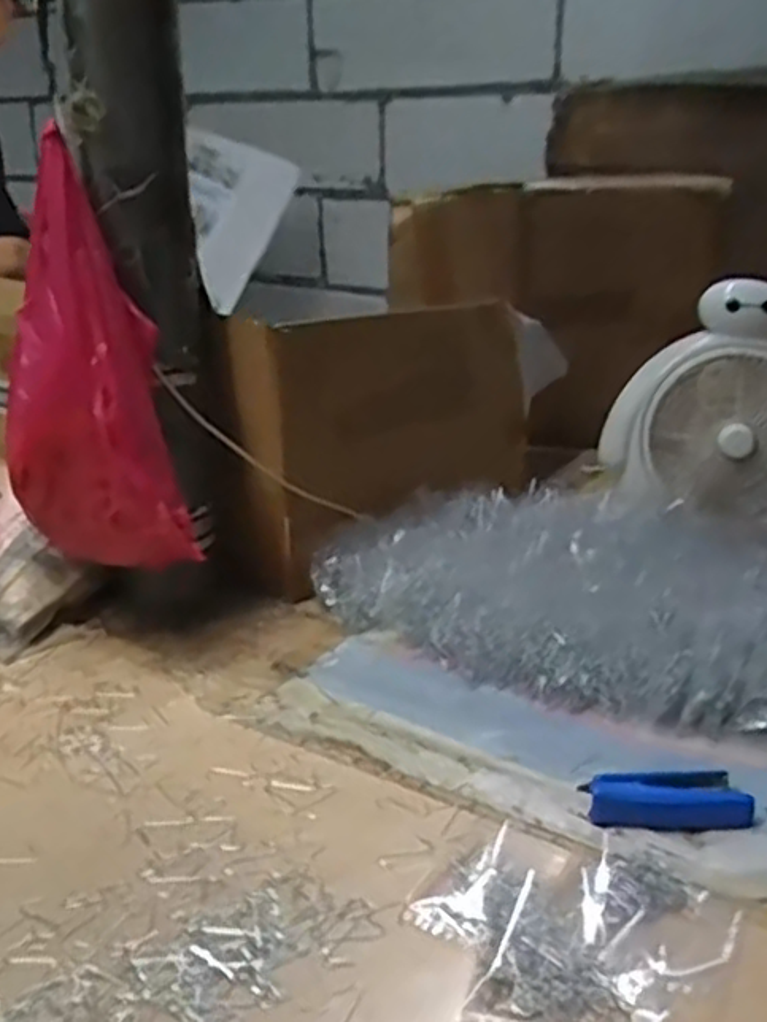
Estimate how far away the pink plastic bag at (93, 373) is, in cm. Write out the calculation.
Edges: (47, 124), (149, 569)
Actual size: about 35.0 cm
Size in the image = sqrt((149 - 47)^2 + (569 - 124)^2) = 457 px
Focal length: about 920 px
Distance from the camera = focal length * actual size / size in the image = 920 * 35.0 / 457 = 70.5 cm
